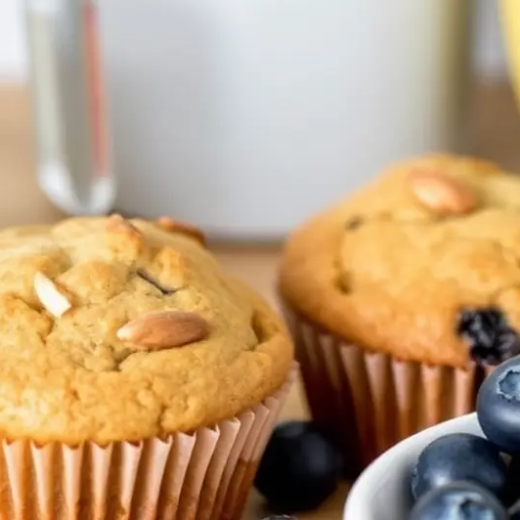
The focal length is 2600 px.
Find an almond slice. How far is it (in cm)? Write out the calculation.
Location: (163, 330)
Edges: (117, 333), (208, 326)
Apparent size = √((208 - 117)² + (333 - 326)²) = 91 px
True size ≈ 1.5 cm
Distance = focal length × true size / apparent size = 2600 × 1.5 / 91 = 42.9 cm
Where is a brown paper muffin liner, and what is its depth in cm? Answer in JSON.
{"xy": [75, 504], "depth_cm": 41.8}
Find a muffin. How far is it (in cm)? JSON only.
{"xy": [76, 407], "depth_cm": 41.0}
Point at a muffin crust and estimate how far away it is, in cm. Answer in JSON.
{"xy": [83, 346], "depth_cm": 42.0}
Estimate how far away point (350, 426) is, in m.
0.47
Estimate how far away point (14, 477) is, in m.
0.41
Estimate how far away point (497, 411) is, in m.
0.39
